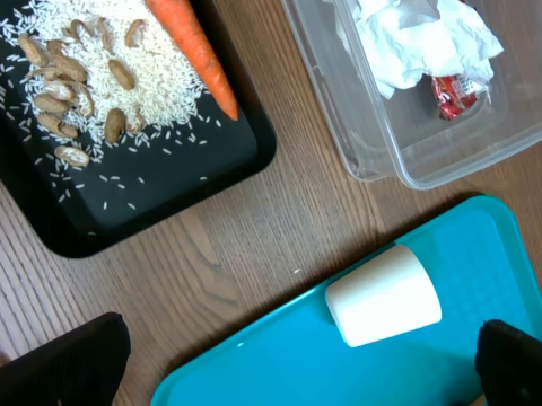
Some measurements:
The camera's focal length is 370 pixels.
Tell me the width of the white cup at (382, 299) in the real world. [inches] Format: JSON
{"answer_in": 3.6}
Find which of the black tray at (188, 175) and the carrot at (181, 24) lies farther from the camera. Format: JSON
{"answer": "black tray"}
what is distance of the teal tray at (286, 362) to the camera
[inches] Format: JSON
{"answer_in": 14.2}
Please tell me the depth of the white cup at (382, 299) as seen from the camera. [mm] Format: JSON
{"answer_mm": 319}
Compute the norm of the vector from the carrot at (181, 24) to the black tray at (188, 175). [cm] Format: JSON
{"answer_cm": 11.9}
